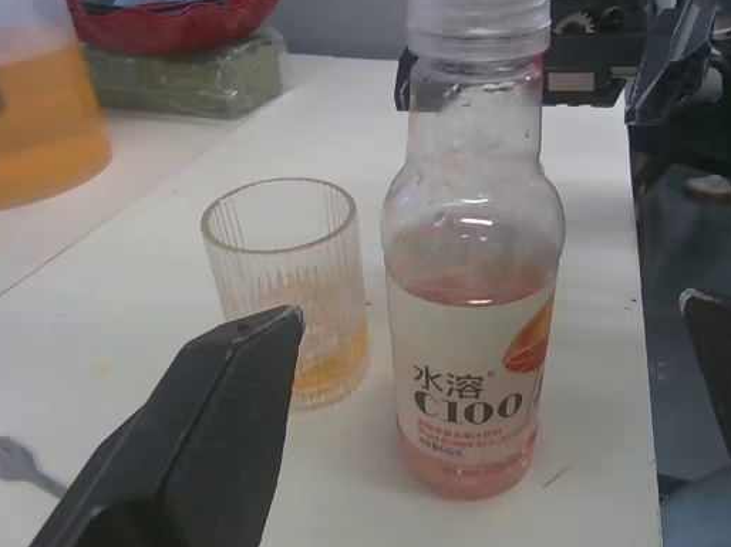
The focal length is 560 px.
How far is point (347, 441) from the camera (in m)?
0.261
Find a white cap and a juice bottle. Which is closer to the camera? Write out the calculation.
White cap: pixel (468, 13), depth ≈ 14.1 cm
Juice bottle: pixel (472, 212), depth ≈ 17.2 cm
Compare the depths: 14.1 < 17.2
Closer to the camera: white cap
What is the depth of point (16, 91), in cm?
39.2
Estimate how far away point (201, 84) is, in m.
0.544
